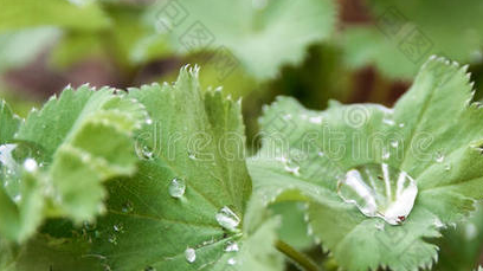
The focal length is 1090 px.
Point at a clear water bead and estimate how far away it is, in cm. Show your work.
Pixel: (379, 192)
Edge pixels: (339, 181), (413, 201)
Apparent size = √((413 − 339)² + (201 − 181)²) = 77 px
True size ≈ 1.3 cm
Distance from the camera = focal length × true size ÷ apparent size = 1090 × 1.3 ÷ 77 = 18.4 cm
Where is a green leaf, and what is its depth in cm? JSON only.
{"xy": [372, 143], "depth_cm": 18.5}
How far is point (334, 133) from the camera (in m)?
0.188
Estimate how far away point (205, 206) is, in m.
0.178
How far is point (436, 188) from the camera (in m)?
0.178
